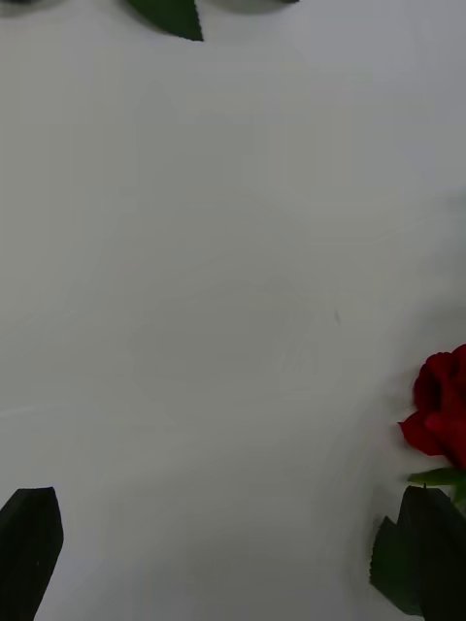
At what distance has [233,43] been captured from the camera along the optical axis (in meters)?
0.207

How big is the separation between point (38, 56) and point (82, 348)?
143 mm

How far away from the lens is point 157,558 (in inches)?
6.81

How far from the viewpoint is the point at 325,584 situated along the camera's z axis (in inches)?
7.51

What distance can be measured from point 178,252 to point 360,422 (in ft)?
0.432

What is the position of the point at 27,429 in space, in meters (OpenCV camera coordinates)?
(-0.089, 0.052, 0.165)

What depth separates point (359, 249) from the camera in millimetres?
214

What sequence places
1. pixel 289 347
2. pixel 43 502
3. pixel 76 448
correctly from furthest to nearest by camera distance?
pixel 289 347 > pixel 76 448 > pixel 43 502

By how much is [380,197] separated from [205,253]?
11.0cm

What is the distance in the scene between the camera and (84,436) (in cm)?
17.1

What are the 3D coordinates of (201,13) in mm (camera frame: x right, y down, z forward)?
(-16, -162, 205)

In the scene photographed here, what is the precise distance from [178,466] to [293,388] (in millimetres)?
68

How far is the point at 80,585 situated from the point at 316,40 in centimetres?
30.7

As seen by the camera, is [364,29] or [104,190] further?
[364,29]

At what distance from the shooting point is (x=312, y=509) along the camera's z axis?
0.193m

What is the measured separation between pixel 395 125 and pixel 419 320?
119mm

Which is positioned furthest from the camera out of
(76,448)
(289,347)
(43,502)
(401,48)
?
(401,48)

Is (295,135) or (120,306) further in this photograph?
(295,135)

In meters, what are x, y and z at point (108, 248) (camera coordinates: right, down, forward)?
(-0.058, -0.030, 0.181)

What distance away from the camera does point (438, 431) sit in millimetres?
179

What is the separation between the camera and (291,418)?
0.640 feet

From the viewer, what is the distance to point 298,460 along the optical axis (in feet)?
0.635
